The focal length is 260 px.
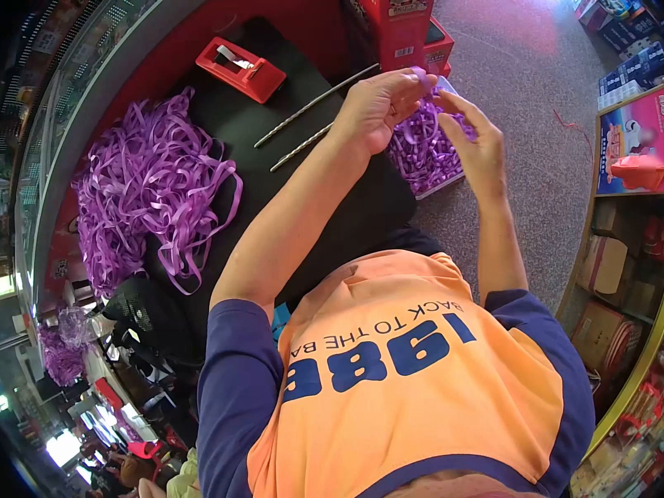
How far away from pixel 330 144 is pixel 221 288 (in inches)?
7.77

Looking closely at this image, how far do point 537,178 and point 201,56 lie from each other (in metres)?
1.394

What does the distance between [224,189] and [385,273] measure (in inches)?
12.16

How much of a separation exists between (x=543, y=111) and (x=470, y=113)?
4.358 ft

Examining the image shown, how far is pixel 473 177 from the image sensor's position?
25.2 cm

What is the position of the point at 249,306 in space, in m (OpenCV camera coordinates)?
(-0.091, 0.063, 0.266)

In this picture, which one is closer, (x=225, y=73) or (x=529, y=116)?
(x=225, y=73)

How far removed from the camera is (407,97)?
10.20 inches

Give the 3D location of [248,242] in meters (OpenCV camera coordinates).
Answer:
(-0.089, -0.007, 0.262)

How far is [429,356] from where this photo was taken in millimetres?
207

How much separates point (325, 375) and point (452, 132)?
282 millimetres

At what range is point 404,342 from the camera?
235 mm

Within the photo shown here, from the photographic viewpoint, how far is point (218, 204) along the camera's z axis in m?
0.416

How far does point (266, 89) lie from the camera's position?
317 mm

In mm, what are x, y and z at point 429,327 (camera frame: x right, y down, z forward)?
(96, 79, 233)

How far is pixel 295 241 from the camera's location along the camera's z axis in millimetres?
269

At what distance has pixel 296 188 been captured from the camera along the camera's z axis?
249mm

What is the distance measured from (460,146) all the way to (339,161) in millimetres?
137

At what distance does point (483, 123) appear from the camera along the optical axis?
222 millimetres
